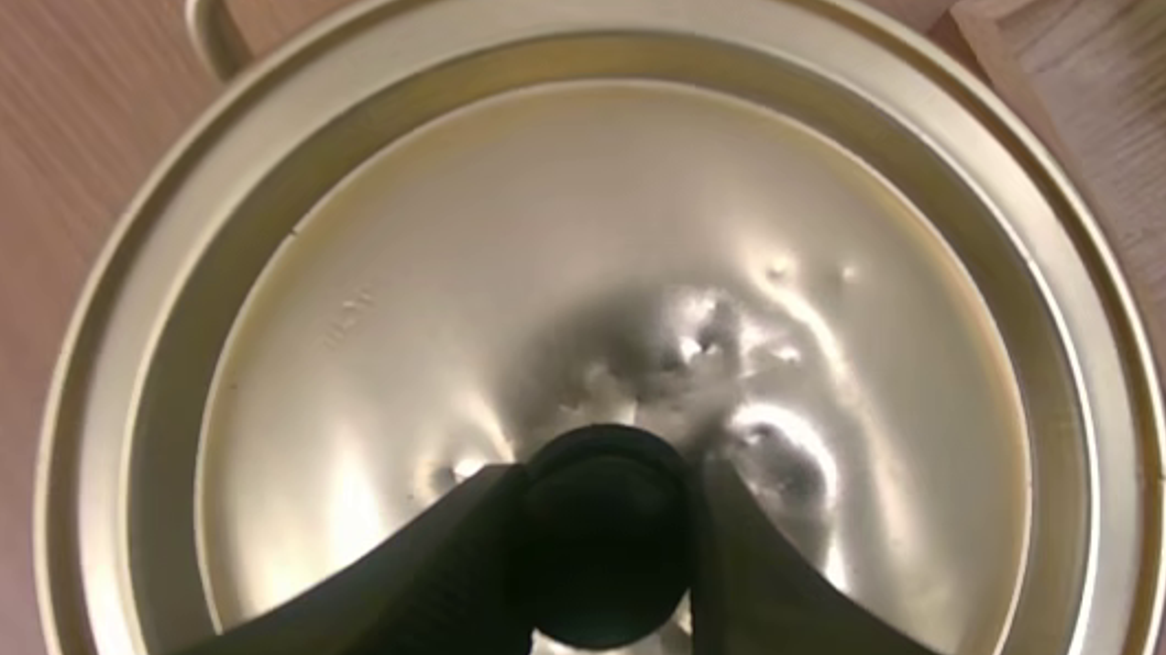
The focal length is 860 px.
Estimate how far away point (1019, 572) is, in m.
0.145
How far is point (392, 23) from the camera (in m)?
0.135
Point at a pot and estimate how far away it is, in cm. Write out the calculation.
Position in the image: (551, 187)
Opposite edges: (101, 258), (1145, 338)
Apparent size = sqrt((1145 - 101)**2 + (338 - 258)**2) = 1047 px
Real size ~ 16.4 cm
Depth = focal length * real size / apparent size = 860 * 16.4 / 1047 = 13.5 cm
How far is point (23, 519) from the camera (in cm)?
20.6
